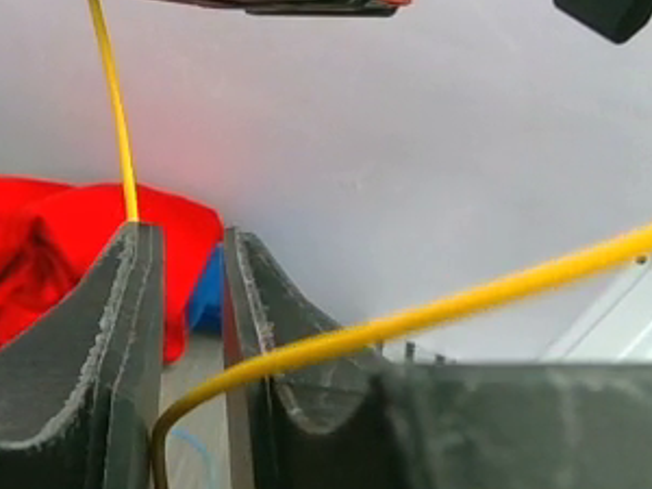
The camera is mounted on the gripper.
Prompt: Does the camera see point (248,311) at a greater distance than point (205,414)?
Response: no

Prompt: Which of these two is further from the camera: point (581,16), point (357,27)?
Response: point (357,27)

Prompt: From the viewpoint of this shot, is point (179,155) under 48 centimetres away?
Response: no

Prompt: Estimate depth: point (455,61). (in centimetres)
Response: 70.5 centimetres

Prompt: Less than 40 centimetres from the camera: is that where point (405,55) is?
Response: no

